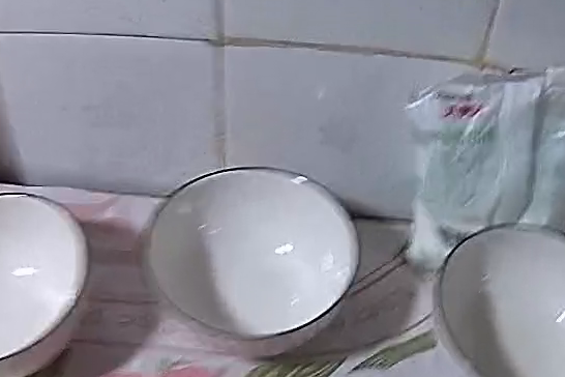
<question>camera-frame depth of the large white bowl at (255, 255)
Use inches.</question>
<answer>The large white bowl at (255, 255) sits about 18.3 in away.</answer>
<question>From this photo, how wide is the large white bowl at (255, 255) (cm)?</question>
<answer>11.8 cm, roughly.</answer>
